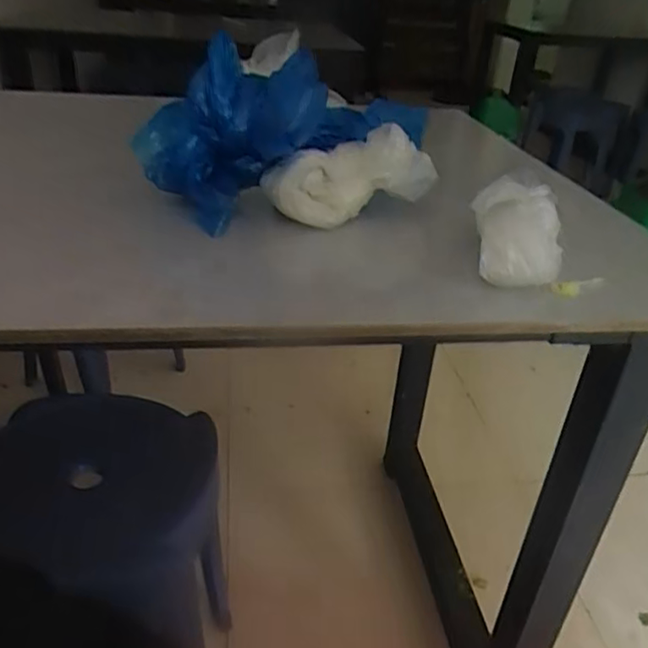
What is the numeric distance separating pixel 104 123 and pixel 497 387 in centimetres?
129.9

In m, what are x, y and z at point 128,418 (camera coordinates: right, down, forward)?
(-0.228, 0.110, 0.714)

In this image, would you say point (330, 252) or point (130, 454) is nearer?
point (330, 252)

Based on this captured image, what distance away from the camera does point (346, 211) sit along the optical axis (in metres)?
0.51

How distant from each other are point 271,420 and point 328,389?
15.1 centimetres

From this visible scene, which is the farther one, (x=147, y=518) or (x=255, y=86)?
(x=147, y=518)

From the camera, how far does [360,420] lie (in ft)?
4.77

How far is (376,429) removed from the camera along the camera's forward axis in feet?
4.78

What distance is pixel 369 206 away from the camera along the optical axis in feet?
1.73

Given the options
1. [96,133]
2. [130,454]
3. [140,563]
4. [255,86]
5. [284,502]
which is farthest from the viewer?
[284,502]

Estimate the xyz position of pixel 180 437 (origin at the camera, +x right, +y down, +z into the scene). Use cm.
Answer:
(-16.2, 12.8, 69.1)

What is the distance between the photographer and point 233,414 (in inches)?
56.83

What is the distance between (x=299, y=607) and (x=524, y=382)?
3.089 feet

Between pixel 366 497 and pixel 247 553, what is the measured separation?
261mm

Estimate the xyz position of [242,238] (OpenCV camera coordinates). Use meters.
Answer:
(-0.075, -0.078, 0.560)

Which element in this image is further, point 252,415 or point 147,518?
point 252,415

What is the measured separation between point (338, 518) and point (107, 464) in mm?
615

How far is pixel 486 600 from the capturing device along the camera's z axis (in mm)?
1054

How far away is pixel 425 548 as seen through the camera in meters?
1.08

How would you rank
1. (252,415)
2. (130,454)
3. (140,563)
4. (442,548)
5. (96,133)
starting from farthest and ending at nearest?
(252,415)
(442,548)
(96,133)
(130,454)
(140,563)

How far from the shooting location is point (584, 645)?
0.98m

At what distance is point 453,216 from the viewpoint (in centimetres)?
52.3

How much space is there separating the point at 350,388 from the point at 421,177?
95.0 cm
